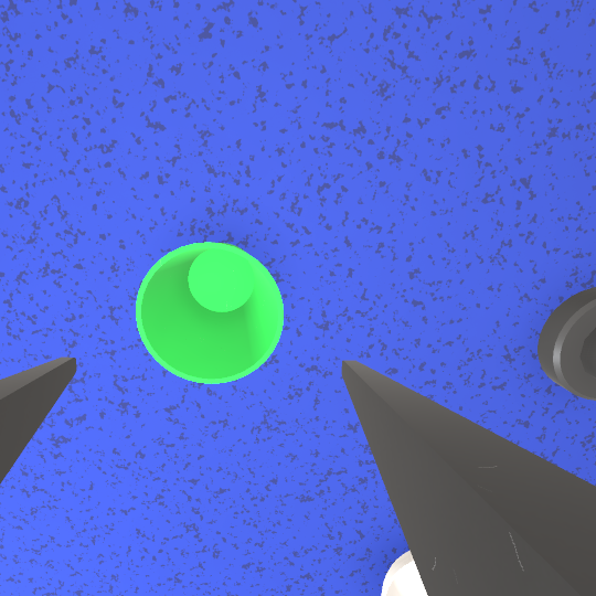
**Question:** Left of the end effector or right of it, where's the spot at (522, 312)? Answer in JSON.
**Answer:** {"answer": "right"}

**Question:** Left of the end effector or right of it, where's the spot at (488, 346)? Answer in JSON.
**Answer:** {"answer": "right"}

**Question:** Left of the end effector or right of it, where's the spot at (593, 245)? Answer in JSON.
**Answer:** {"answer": "right"}

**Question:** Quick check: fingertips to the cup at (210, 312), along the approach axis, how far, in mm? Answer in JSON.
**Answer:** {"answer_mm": 180}

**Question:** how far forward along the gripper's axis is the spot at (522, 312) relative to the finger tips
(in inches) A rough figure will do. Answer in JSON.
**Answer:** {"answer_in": 7}

